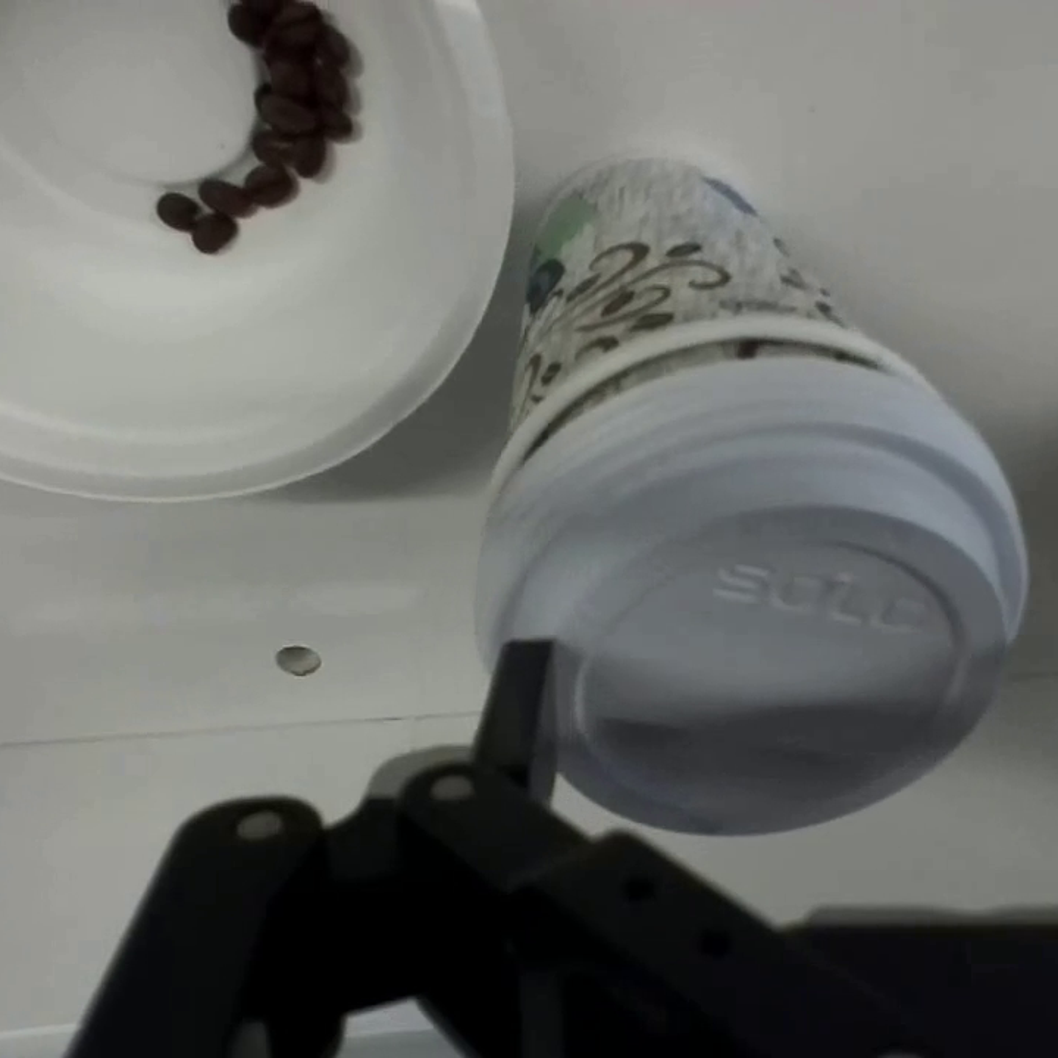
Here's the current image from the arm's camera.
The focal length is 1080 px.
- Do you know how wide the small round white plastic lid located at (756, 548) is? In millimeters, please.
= 81
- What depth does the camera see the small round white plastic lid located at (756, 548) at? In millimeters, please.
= 145
